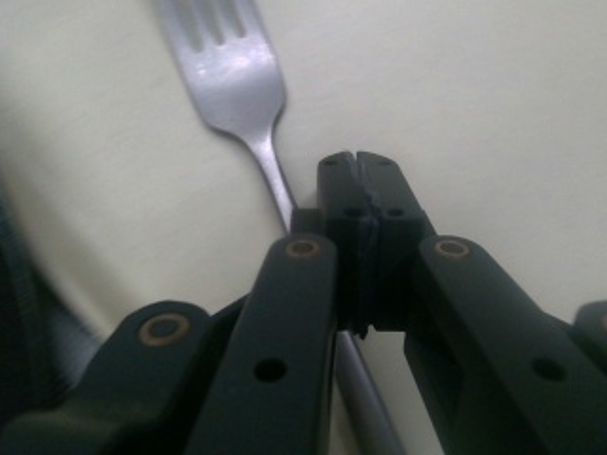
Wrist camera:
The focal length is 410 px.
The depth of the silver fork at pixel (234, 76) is 11 cm.
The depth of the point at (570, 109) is 12 cm.
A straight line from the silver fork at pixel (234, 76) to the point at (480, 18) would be 7 cm long.
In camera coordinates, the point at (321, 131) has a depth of 11 cm.
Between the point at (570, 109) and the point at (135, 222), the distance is 13 cm.
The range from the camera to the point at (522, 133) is 11 cm.
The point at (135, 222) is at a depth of 11 cm.
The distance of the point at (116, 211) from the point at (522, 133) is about 11 cm.
